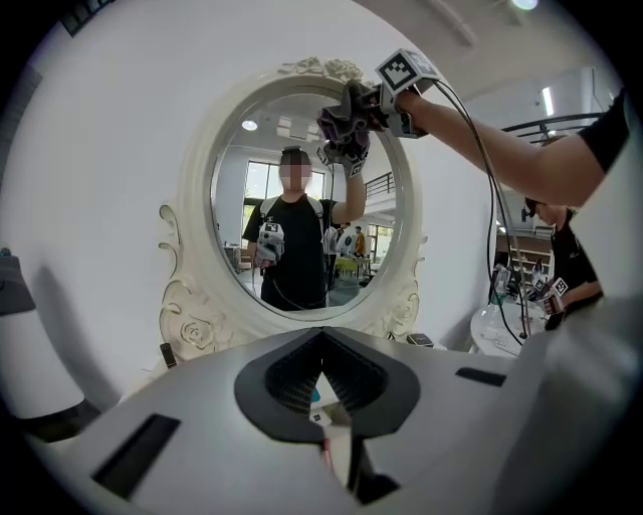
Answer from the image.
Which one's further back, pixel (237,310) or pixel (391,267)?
pixel (391,267)
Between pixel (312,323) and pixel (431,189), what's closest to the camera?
pixel (312,323)
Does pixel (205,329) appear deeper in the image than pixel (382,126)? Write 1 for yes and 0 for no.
0
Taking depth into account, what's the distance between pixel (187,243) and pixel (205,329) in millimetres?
155 mm
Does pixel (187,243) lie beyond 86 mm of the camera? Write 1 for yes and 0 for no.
1
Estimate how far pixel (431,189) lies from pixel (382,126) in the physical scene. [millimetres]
243 mm
